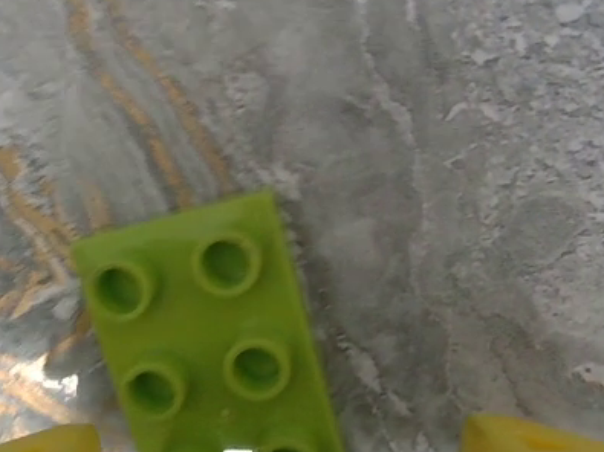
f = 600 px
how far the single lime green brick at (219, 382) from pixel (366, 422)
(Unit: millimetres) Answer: 28 millimeters
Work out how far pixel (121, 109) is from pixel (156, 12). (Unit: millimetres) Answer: 16 millimeters
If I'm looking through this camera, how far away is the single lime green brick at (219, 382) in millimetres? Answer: 90 millimeters
